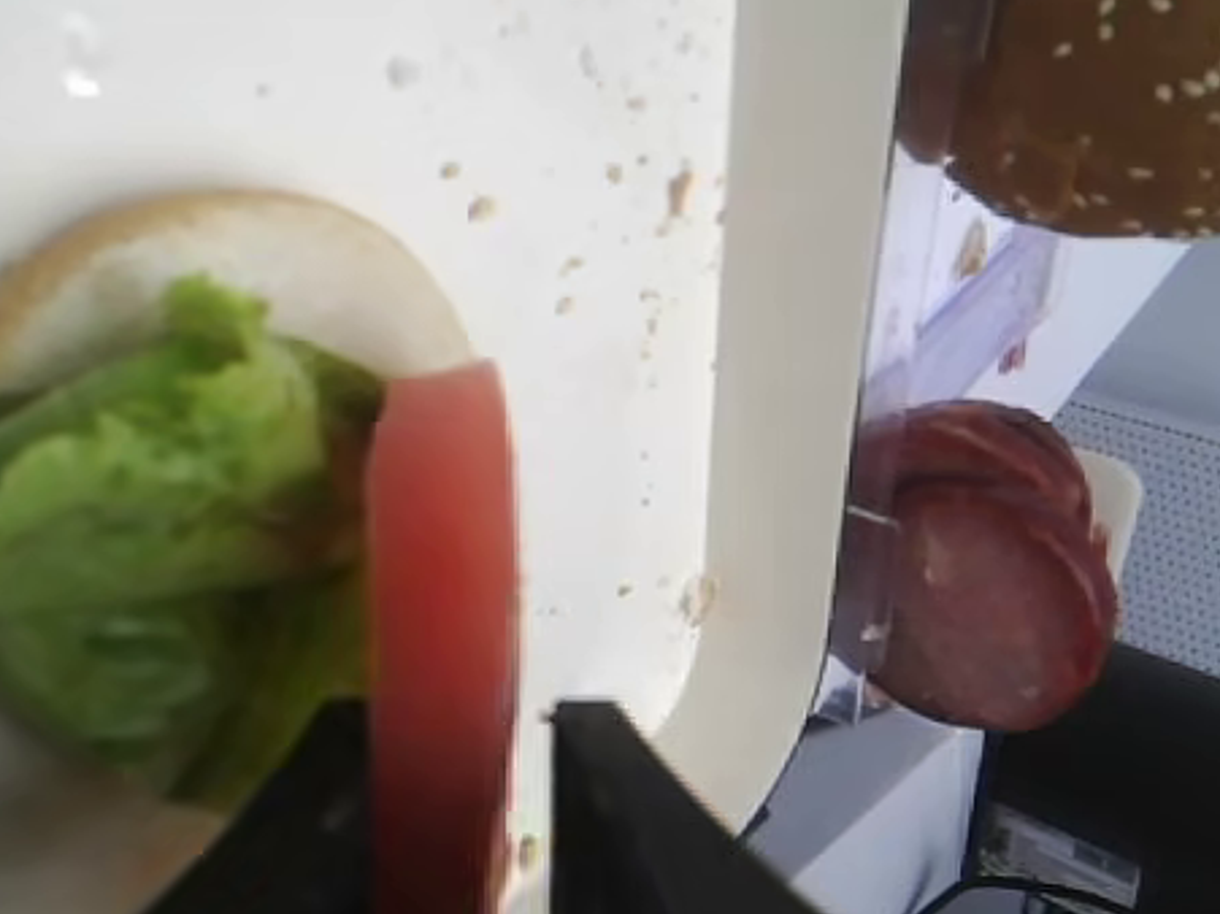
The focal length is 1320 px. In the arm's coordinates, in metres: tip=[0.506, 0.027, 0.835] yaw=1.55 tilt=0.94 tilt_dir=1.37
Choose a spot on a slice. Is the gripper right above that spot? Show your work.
Slice: at (434, 742)
Where the gripper would land: (287, 700)
Gap right in the picture: about -0.011 m (as if seen from straight overhead; perspective puts the point's pixel right of the landing spot)
Gap up in the picture: about 0.017 m (as if seen from straight overhead; perspective puts the point's pixel below the landing spot)
Picture right, in the arm's axes = (cos(yaw), sin(yaw)) = (cos(1.55), sin(1.55)) = (0.021, 1.000)
Picture up, in the arm's axes = (-sin(yaw), cos(yaw)) = (-1.000, 0.021)
Move = gap right * picture right + gap up * picture up = -0.011 * (0.021, 1.000) + 0.017 * (-1.000, 0.021) = (-0.017, -0.011) m
New position = tip + move = (0.506, 0.027) + (-0.017, -0.011) = (0.489, 0.016) m
Length of the move = sqrt((-0.017)^2 + (-0.011)^2) = 0.02025 m
Lined up (within 0.02 m)? 0.02025 >= 0.02, so no
